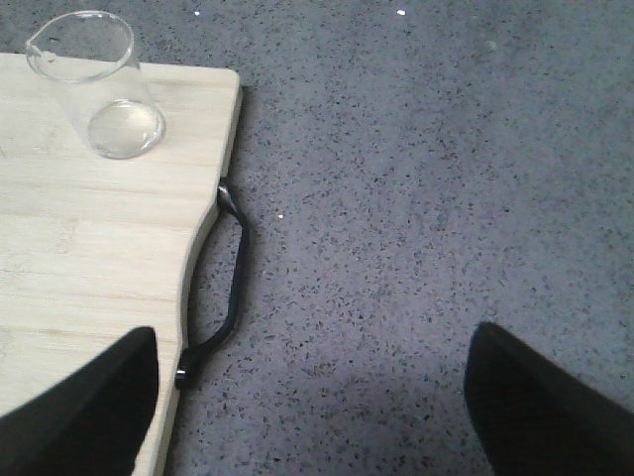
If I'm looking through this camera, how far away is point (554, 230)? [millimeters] Point (554, 230) sits about 276 millimeters away.
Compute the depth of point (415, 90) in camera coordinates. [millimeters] Depth: 330 millimeters.
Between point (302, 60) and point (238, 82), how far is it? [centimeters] Straight line: 6.1 centimeters.
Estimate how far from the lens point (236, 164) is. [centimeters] Its depth is about 29.4 centimeters.
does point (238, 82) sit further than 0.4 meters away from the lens No.
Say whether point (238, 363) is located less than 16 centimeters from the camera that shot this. No.
